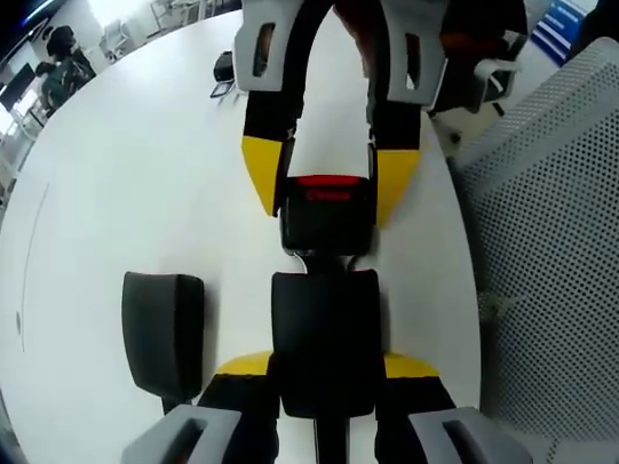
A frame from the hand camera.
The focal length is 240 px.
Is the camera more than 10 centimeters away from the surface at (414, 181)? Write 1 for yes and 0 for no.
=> 1
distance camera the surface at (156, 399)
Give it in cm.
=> 11.6 centimeters
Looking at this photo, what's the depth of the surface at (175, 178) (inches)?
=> 6.9 inches
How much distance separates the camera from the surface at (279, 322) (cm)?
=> 10.4 centimeters
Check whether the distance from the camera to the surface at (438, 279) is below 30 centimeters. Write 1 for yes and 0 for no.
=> 1
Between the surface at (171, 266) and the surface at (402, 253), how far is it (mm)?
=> 156 millimeters
